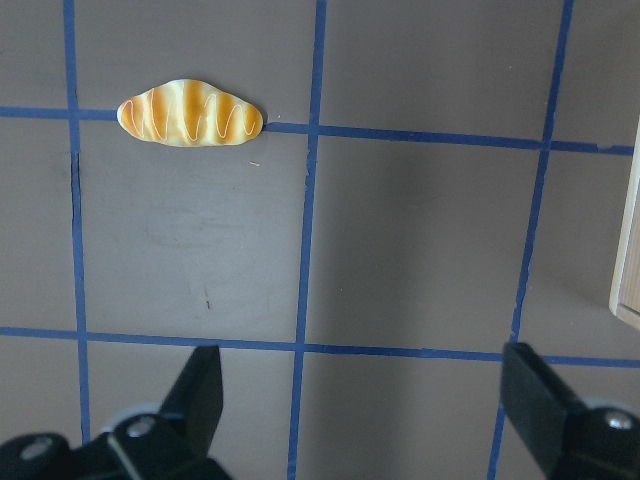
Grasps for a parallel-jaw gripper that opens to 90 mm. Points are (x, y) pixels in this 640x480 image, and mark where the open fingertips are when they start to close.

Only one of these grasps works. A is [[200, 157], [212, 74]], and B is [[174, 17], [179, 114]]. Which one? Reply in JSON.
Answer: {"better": "A", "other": "finger_hits_object"}

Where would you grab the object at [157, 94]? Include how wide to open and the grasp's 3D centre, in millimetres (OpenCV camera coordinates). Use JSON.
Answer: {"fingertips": [[191, 69], [195, 156]], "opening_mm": 82, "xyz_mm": [-131, -121, 454]}

